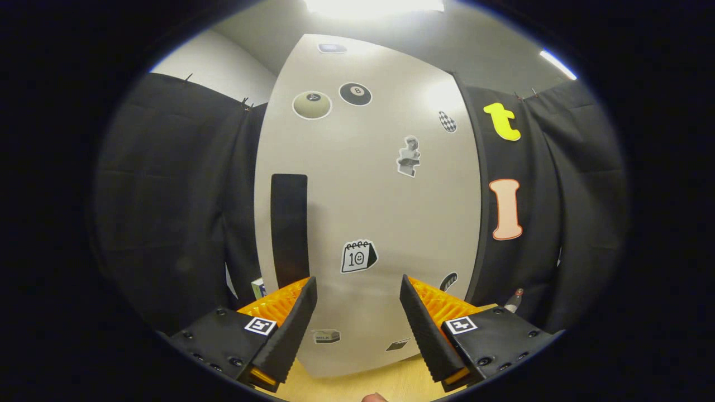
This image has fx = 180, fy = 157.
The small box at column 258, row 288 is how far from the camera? 43.3 centimetres.
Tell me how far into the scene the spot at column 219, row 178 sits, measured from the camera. 70.9 centimetres.
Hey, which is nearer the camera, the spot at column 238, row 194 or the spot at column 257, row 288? The spot at column 257, row 288.
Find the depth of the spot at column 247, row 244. 74.2 centimetres.
